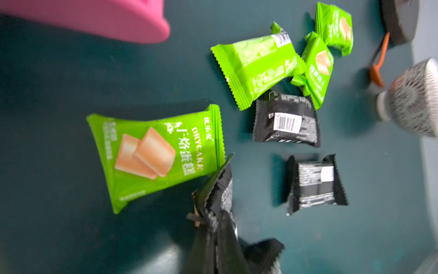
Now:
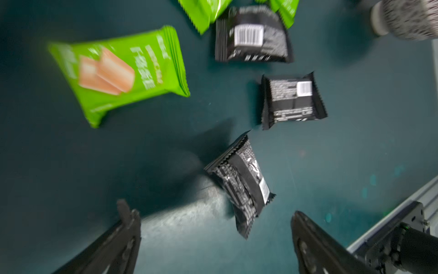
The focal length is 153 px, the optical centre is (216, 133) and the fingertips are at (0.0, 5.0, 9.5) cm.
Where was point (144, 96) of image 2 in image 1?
[180, 180]
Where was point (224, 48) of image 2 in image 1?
[262, 130]
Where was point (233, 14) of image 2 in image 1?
[274, 98]
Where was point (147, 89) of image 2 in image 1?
[185, 174]
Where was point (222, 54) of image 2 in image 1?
[260, 135]
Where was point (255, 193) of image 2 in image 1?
out of view
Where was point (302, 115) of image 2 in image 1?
[324, 201]
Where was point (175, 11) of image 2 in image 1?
[219, 85]
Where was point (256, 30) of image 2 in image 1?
[296, 119]
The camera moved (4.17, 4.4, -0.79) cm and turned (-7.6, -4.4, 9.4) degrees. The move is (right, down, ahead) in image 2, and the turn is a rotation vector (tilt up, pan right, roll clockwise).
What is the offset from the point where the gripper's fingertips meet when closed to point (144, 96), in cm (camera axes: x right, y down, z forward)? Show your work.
In image 1: (180, 180)
Lens distortion: small
Without the rotation = (180, 180) rotated by (7.6, 4.4, -9.4) degrees = (199, 162)
Shift in y = 162 - 96 = 66 px
Pixels from centre = 162 - 133 = 29 px
Depth = (focal length · move down - pixels from centre · move ahead) / shift = (153 · 4.4 - 29 · (-0.79)) / 66 = (673.2 - (-22.91)) / 66 = 696.11 / 66 = 10.5 cm
Right of the camera ≈ -5.0 cm
Down from the camera ≈ -2.4 cm
Offset = (right, down, depth) - fingertips = (-5.0, -2.4, 10.5) - (0.0, 5.0, 9.5) = (-5.0, -7.4, 1.0) cm
Between the fingers? no
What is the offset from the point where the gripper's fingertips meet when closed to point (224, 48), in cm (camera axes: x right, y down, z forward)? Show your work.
In image 1: (262, 130)
Lens distortion: small, but non-square pixels can throw off triangulation
Depth by eye ≈ 14.0 cm
Right of the camera ≈ 0.7 cm
Down from the camera ≈ -7.2 cm
Offset = (right, down, depth) - fingertips = (0.7, -7.2, 14.0) - (0.0, 5.0, 9.5) = (0.7, -12.2, 4.5) cm
Between the fingers? no
